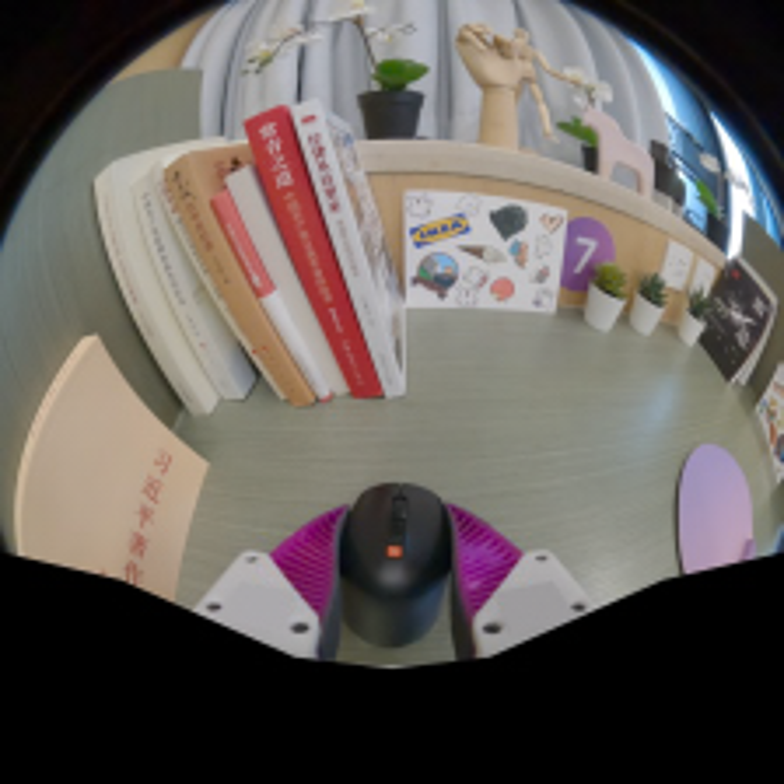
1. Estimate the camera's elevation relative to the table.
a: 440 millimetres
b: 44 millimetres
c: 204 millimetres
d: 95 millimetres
c
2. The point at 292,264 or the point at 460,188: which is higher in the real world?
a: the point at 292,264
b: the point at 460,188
b
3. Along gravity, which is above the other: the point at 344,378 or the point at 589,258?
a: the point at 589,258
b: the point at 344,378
a
